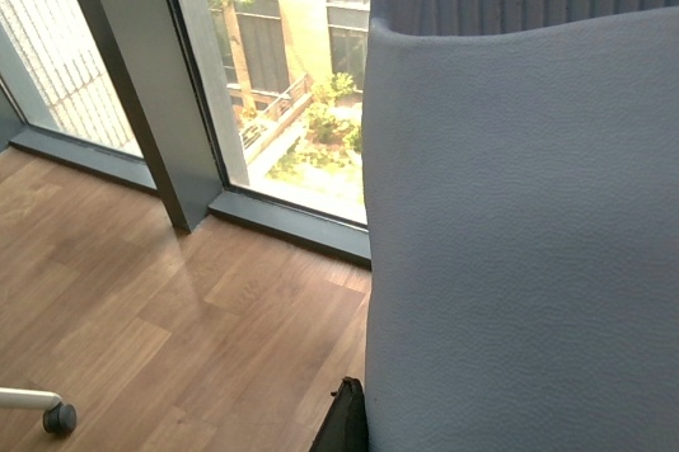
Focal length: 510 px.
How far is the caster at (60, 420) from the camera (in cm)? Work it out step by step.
Actual span ≈ 5.6 cm
Edge pixels: (60, 404), (60, 436)
Span in the image = 436 − 404 = 32 px
Distance from the camera = focal length × actual span ÷ span in the image = 510 × 5.6 ÷ 32 = 89.2 cm
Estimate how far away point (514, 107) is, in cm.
7.4
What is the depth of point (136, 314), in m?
1.084
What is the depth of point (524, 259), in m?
0.067
